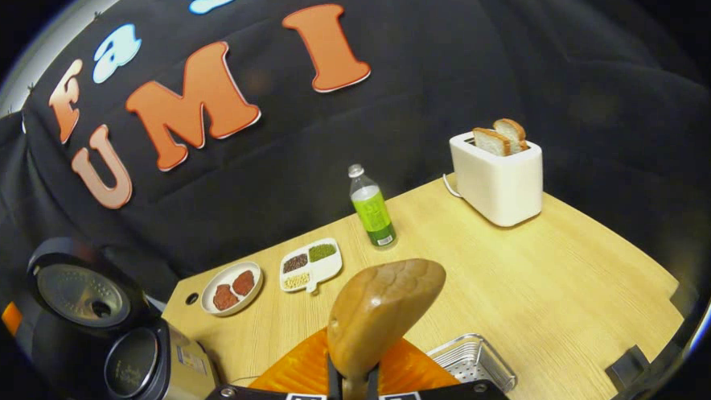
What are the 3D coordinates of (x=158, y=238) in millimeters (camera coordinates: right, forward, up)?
(-714, 732, -151)

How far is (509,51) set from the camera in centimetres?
59.8

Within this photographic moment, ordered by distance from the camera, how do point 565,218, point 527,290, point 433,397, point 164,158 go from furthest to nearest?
1. point 164,158
2. point 565,218
3. point 527,290
4. point 433,397

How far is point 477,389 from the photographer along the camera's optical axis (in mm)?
59

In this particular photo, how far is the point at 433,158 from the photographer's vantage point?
2.516 feet

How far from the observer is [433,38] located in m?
0.595

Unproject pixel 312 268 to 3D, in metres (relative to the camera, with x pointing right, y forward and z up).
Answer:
(-0.100, 0.579, -0.181)

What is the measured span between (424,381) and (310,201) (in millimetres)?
718

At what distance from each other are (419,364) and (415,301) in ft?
0.145

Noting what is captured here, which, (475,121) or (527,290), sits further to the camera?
(475,121)

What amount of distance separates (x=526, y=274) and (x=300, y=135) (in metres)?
0.644

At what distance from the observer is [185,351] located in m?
0.306

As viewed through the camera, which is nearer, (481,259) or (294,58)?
(481,259)

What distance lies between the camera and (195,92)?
55.5 cm

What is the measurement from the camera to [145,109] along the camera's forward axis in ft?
1.743

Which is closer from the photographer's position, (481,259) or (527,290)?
(527,290)

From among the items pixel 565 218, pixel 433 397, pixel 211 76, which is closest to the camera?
pixel 433 397

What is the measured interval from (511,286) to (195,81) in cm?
89.5

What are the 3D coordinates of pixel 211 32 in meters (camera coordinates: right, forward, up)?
(-0.389, 0.483, 0.532)

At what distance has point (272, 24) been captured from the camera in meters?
0.513

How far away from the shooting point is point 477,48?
61.6cm

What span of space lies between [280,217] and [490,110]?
0.783 m

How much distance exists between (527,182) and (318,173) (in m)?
0.542
